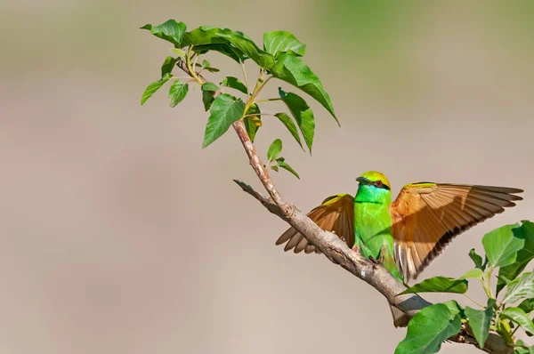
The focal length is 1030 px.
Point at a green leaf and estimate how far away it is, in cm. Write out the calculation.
Location: (439, 285)
Edges: (399, 293), (467, 283)
Span in the image = √((467 − 399)² + (293 − 283)²) = 69 px
Real span ≈ 5.3 cm
Distance from the camera = focal length × real span ÷ span in the image = 1030 × 5.3 ÷ 69 = 79.1 cm
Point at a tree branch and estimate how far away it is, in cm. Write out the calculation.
Location: (337, 245)
Edges: (177, 63), (511, 351)
Span in the image = √((511 − 177)² + (351 − 63)²) = 441 px
Real span ≈ 36.9 cm
Distance from the camera = focal length × real span ÷ span in the image = 1030 × 36.9 ÷ 441 = 86.2 cm
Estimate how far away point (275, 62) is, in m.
0.876
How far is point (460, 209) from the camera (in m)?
1.282
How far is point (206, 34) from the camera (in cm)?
87.2
